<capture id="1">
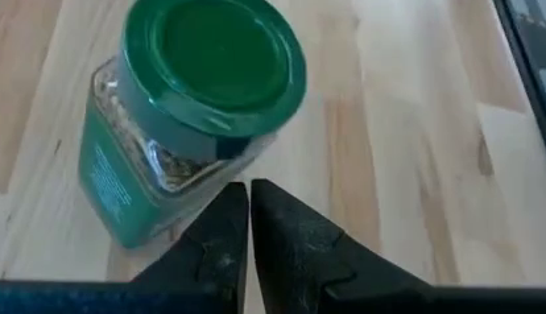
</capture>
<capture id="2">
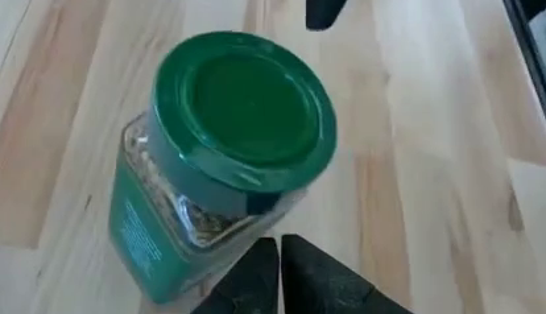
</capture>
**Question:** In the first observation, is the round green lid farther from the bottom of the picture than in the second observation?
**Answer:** Yes

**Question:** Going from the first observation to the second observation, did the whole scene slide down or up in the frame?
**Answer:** Down

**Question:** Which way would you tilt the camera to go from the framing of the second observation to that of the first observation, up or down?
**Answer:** Down

